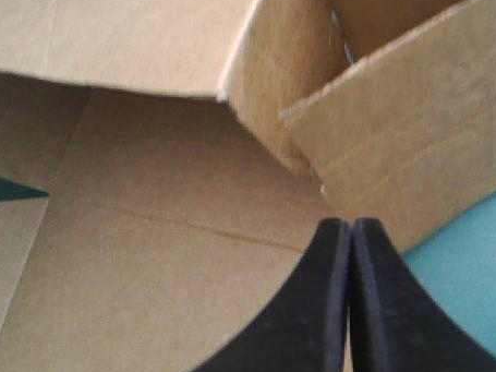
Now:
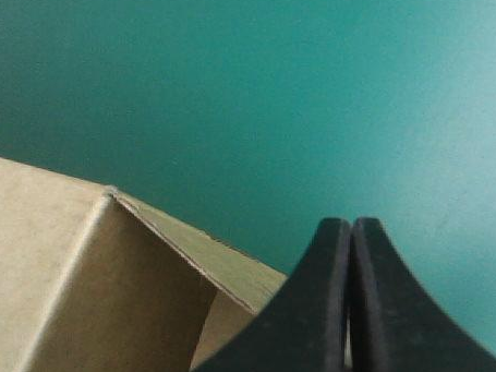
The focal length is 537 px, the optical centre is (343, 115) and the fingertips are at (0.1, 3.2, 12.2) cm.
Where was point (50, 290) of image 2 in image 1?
out of view
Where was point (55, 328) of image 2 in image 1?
[265, 2]
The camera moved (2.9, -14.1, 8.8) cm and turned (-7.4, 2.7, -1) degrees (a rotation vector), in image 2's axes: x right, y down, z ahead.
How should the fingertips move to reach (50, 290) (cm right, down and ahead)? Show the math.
Same point in image 1: out of view, so can't triangulate
Depth ~ 14.1 cm
Right of the camera = (x - centre x) * depth / focal length = (50 - 343) * 14.1 / 537 = -7.7 cm
Down from the camera = (y - centre y) * depth / focal length = (290 - 115) * 14.1 / 537 = 4.6 cm
From the fingertips = (right, down, depth) - fingertips = (-7.7, 4.6, 14.1) - (0.1, 3.2, 12.2) = (-7.8, 1.4, 1.9) cm
If I closed now, would that point be between the fingertips? no
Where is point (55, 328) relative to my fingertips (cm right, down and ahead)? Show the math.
Same point in image 1: (265, 2)
Lens distortion: small
Corrected for the turn = (265, 2) rotated by (7.4, -2.7, 1) degrees = (238, -76)
Parallax in y = -76 - 328 = -404 px
Pixels from centre = -76 - 115 = -191 px
Depth = (focal length * move down - pixels from centre * move ahead) / parallax = (537 * (-14.1) - (-191) * 8.8) / (-404) = (-7571.7 - (-1680.8)) / (-404) = -5890.9 / (-404) = 14.6 cm
Right of the camera ~ -7.7 cm
Down from the camera ~ 5.7 cm
From the fingertips = (right, down, depth) - fingertips = (-7.7, 5.7, 14.6) - (0.1, 3.2, 12.2) = (-7.8, 2.5, 2.4) cm
If I closed now, would that point be between the fingertips? no
